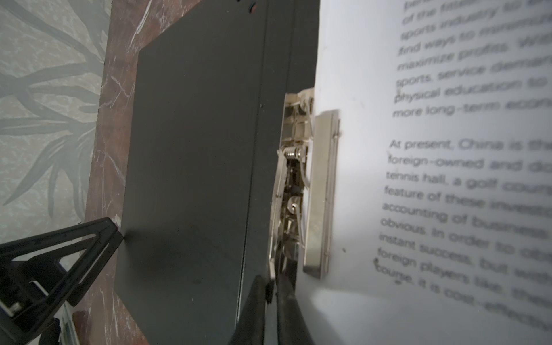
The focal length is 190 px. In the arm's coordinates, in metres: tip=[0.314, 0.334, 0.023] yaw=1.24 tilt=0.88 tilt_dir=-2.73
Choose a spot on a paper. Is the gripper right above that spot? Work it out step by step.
Paper: pixel (434, 73)
Spot straight below the gripper: (269, 283)
Error right in the picture ≈ 0.070 m
Error up in the picture ≈ 0.078 m
Picture right, in the arm's axes = (cos(yaw), sin(yaw)) = (cos(1.24), sin(1.24)) = (0.325, 0.946)
Picture up, in the arm's axes = (-sin(yaw), cos(yaw)) = (-0.946, 0.325)
Move = error right · picture right + error up · picture up = 0.070 · (0.325, 0.946) + 0.078 · (-0.946, 0.325) = (-0.051, 0.092) m
New position = tip + move = (0.314, 0.334) + (-0.051, 0.092) = (0.263, 0.426) m
Length of the move = √((-0.051)² + 0.092²) = 0.105 m
Lined up (within 0.02 m)? 0.105 ≥ 0.02, so no
